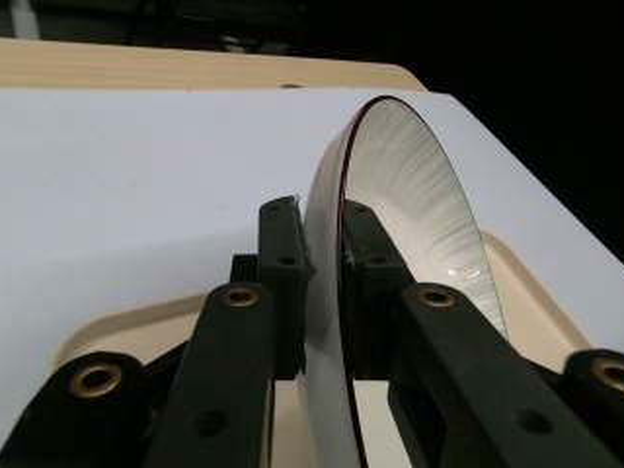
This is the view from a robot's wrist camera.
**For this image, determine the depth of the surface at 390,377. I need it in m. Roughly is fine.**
around 0.08 m

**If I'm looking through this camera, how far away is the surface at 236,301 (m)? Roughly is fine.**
around 0.07 m

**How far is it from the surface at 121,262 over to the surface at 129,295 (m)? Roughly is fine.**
around 0.02 m

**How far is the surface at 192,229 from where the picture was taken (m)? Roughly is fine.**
around 0.28 m

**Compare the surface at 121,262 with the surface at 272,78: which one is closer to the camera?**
the surface at 121,262

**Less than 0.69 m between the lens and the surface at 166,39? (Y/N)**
N

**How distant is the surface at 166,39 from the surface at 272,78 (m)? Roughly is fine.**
around 0.71 m

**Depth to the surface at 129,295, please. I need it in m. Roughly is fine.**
around 0.24 m

